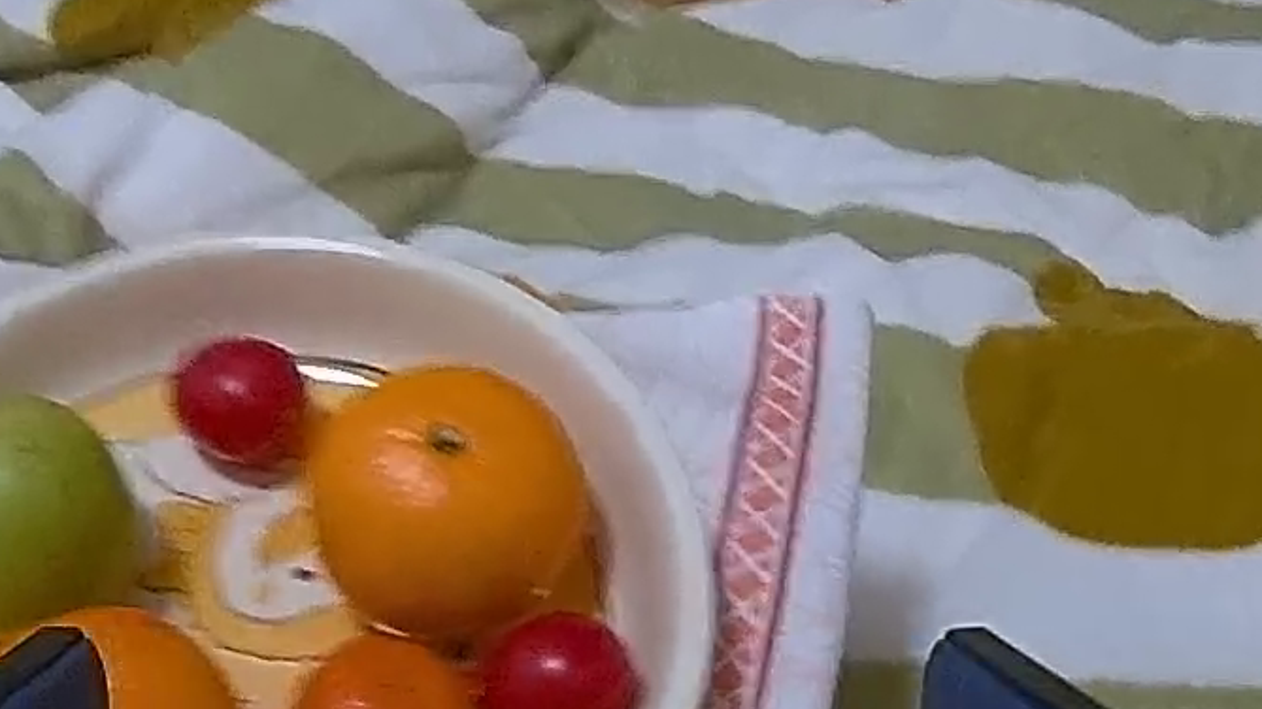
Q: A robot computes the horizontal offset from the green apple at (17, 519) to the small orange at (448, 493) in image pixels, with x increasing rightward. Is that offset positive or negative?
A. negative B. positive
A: B.
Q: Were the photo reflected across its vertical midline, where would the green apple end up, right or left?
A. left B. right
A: B.
